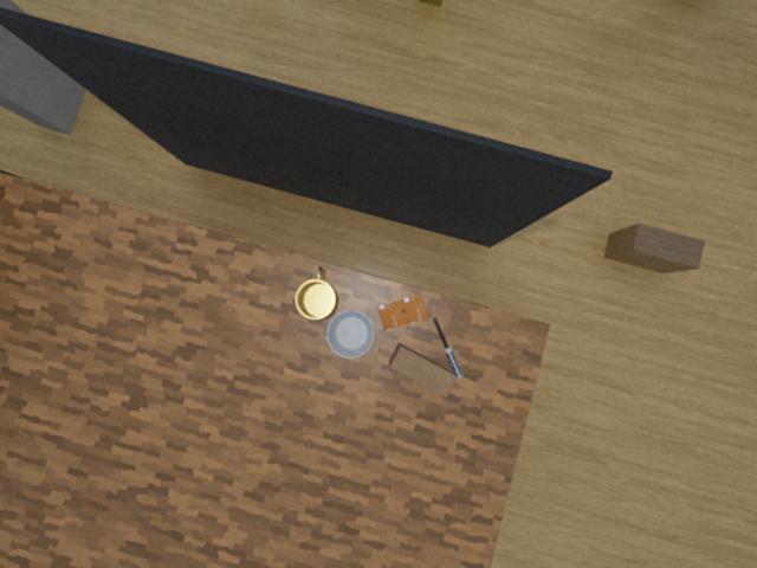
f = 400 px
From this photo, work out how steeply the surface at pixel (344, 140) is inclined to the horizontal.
about 90 deg
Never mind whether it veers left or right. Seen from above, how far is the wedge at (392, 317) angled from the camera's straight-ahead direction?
about 73 deg
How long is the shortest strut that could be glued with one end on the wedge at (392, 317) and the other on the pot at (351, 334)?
about 33 mm
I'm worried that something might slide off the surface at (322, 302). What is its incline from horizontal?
about 0 deg
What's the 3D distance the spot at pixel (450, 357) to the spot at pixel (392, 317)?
about 174 mm
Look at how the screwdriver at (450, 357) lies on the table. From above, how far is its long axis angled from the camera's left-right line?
about 67 deg
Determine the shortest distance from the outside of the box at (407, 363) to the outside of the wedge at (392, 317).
about 37 mm
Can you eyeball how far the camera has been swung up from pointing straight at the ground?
about 4 deg
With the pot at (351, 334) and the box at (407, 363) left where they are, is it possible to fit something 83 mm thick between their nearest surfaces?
no
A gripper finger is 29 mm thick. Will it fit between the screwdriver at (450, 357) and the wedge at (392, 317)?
no
